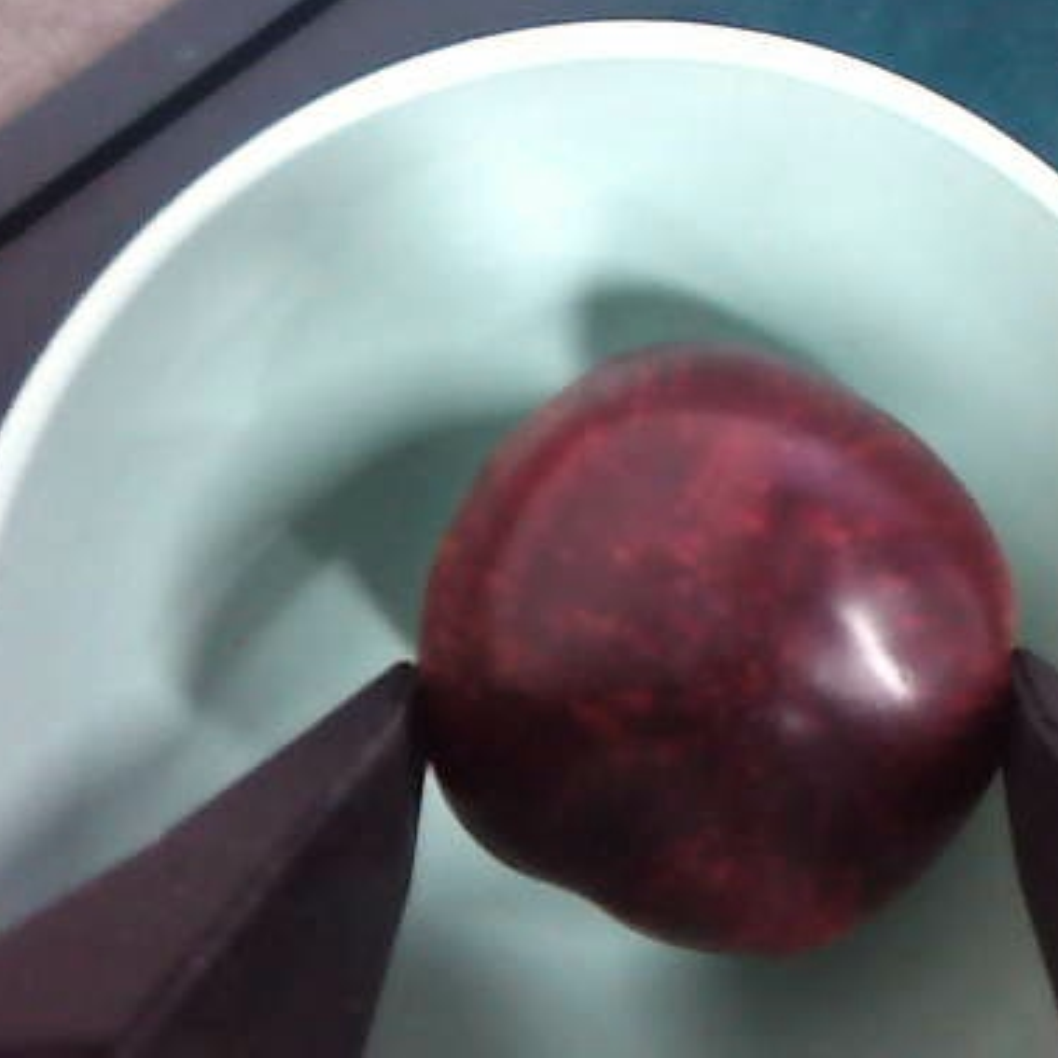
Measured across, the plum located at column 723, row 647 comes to 5.4 cm.
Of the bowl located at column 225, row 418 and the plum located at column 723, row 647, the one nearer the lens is the plum.
